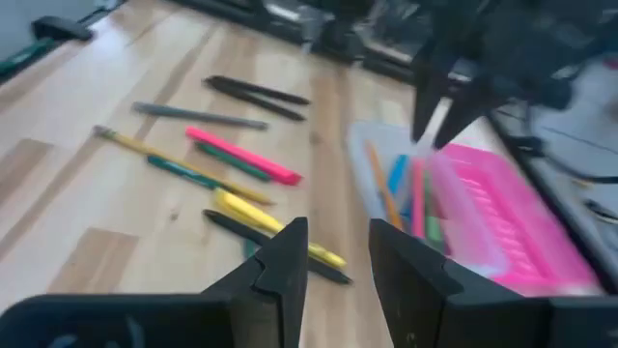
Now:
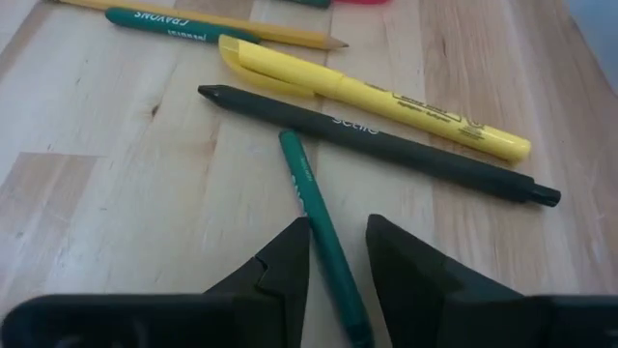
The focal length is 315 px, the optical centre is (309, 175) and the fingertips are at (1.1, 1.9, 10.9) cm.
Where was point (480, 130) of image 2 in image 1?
[328, 254]
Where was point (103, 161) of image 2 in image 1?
[143, 240]
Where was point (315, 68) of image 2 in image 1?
[262, 213]
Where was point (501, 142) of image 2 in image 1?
[335, 259]
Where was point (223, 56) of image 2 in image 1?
[217, 197]
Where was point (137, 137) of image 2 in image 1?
[163, 230]
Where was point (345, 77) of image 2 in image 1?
[275, 220]
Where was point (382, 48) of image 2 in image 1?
[290, 208]
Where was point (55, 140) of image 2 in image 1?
[112, 223]
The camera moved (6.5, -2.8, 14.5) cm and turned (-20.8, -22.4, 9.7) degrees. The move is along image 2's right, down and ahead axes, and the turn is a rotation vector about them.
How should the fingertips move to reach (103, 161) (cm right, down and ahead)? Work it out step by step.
In image 1: (143, 240)
Lens distortion: small
Without the rotation = (143, 240) rotated by (20.8, 22.4, -9.7) degrees = (283, 137)
Shift in x = 283 − 103 = 180 px
Pixels from centre = 283 − 309 = -26 px
Depth = (focal length × move right − pixels from centre × move ahead) / shift = (315 × 6.5 − (-26) × 14.5) / 180 = (2047.5 − (-377)) / 180 = 2424.5 / 180 = 13.5 cm
Right of the camera ≈ -9.0 cm
Down from the camera ≈ -0.6 cm
From the fingertips = (right, down, depth) − fingertips = (-9.0, -0.6, 13.5) − (1.1, 1.9, 10.9) = (-10.1, -2.5, 2.6) cm
Would the fingertips close on that exact spot? no
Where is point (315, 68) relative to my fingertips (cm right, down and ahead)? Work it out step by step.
In image 1: (262, 213)
Lens distortion: small
Without the rotation = (262, 213) rotated by (20.8, 22.4, -9.7) degrees = (385, 92)
Shift in x = 385 − 315 = 70 px
Pixels from centre = 385 − 309 = 76 px
Depth = (focal length × move right − pixels from centre × move ahead) / shift = (315 × 6.5 − 76 × 14.5) / 70 = (2047.5 − 1102) / 70 = 945.5 / 70 = 13.5 cm
Right of the camera = (x − centre x) × depth / focal length = (315 − 309) × 13.5 / 315 = 0.3 cm
Down from the camera = (y − centre y) × depth / focal length = (68 − 175) × 13.5 / 315 = -4.6 cm
From the fingertips = (right, down, depth) − fingertips = (0.3, -4.6, 13.5) − (1.1, 1.9, 10.9) = (-0.8, -6.5, 2.6) cm
Would the fingertips close on that exact spot? no
